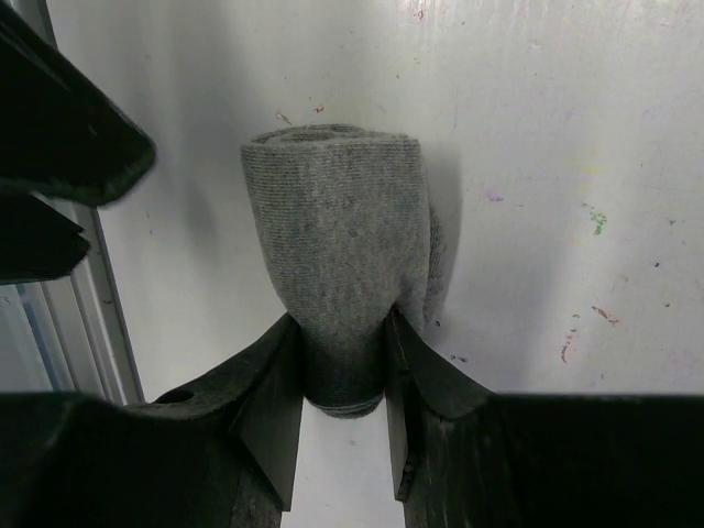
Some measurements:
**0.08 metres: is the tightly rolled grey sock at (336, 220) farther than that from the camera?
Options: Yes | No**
Yes

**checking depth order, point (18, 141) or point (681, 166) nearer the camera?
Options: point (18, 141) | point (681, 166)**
point (18, 141)

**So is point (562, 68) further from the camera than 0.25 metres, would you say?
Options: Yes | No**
No

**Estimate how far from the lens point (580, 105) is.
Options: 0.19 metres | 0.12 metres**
0.12 metres

